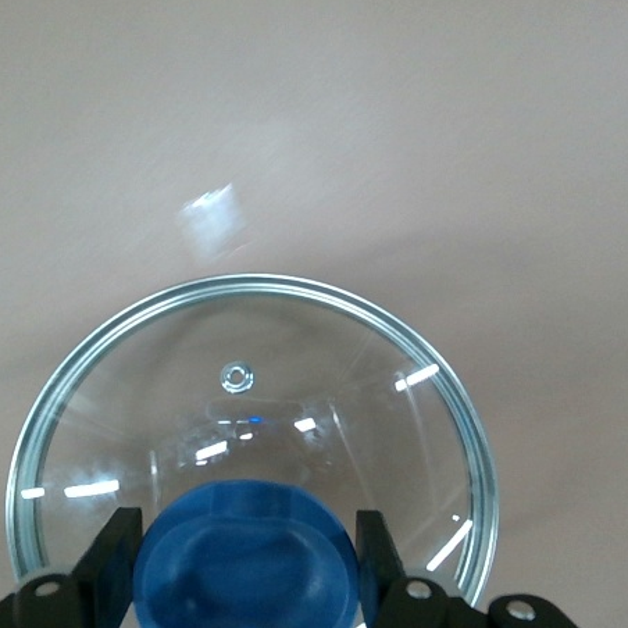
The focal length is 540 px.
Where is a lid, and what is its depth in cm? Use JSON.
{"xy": [267, 378], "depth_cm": 26.4}
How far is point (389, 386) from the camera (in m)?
0.267
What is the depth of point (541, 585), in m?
0.300
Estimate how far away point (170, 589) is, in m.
0.137
